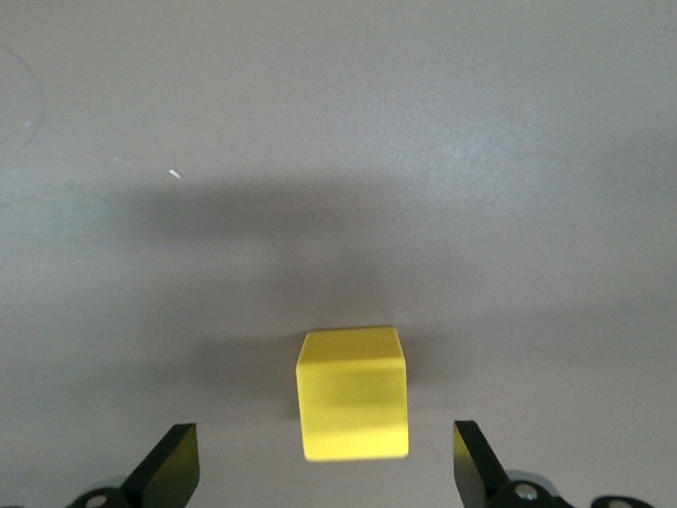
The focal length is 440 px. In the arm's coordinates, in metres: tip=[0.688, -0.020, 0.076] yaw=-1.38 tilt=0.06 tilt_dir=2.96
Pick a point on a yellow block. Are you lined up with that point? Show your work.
Yellow block: at (352, 393)
Going straight down, the gripper lands at: (331, 389)
Offset right in the image ~ 0.010 m
Offset up in the image ~ -0.002 m
Image right, in the arm's axes = (cos(yaw), sin(yaw)) = (cos(-1.38), sin(-1.38)) = (0.190, -0.982)
Image up, in the arm's axes = (-sin(yaw), cos(yaw)) = (0.982, 0.190)
Move = offset right * image right + offset up * image up = 0.010 * (0.190, -0.982) + (-0.002) * (0.982, 0.190) = (0.000, -0.010) m
Goal = tip + move = (0.688, -0.020) + (0.000, -0.010) = (0.688, -0.030) m
Length of the move = sqrt(0.000**2 + (-0.010)**2) = 0.010 m
Lined up (within 0.02 m)? 0.010 < 0.02, so yes
